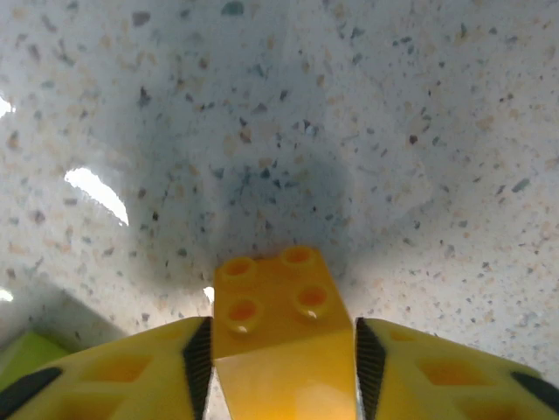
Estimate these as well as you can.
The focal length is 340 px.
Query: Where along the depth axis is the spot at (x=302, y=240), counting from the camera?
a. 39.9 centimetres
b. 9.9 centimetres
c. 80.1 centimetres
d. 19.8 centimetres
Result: b
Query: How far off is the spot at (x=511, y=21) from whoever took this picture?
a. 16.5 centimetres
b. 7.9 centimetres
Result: b
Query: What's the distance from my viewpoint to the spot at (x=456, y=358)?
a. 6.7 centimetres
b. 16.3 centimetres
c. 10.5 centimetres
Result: a
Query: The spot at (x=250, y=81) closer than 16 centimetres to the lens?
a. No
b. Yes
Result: b
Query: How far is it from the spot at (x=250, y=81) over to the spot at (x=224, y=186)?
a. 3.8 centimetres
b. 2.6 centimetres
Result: b
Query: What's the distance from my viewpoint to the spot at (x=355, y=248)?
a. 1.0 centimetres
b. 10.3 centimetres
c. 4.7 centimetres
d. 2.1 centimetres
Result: b
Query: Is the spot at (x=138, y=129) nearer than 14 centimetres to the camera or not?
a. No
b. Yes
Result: b
